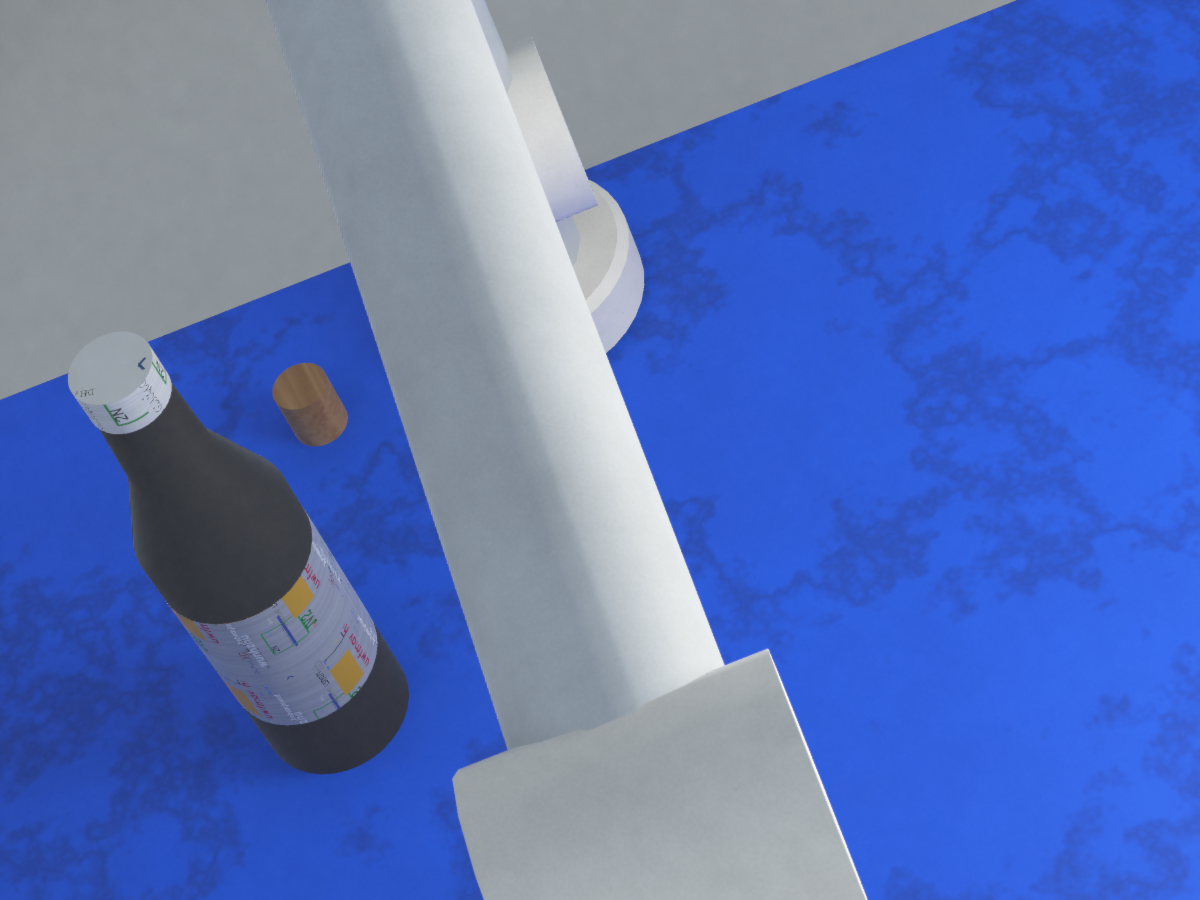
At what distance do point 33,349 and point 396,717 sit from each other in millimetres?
1175

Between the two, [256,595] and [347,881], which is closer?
[256,595]

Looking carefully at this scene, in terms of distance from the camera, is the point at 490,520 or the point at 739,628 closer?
the point at 490,520

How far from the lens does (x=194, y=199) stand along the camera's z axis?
224.3cm

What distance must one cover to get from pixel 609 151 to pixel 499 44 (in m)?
1.07

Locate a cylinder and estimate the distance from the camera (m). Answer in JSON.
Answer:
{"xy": [310, 404], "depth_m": 1.166}

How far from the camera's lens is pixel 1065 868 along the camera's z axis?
0.99 metres

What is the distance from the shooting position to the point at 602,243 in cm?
116.5

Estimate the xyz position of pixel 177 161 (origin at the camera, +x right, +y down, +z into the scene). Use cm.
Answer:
(-34.3, -23.4, 227.2)

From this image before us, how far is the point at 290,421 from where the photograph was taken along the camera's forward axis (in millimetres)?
1177

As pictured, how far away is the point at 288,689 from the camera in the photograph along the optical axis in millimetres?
1040

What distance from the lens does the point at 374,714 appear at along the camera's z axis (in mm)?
1077

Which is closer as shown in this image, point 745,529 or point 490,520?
point 490,520

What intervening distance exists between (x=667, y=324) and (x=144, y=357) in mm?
309

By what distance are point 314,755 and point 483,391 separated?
41.2 cm

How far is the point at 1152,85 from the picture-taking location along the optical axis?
3.883 ft

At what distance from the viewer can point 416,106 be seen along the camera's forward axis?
0.75 m

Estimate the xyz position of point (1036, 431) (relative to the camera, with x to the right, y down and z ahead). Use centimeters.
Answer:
(17.2, -0.7, 109.9)
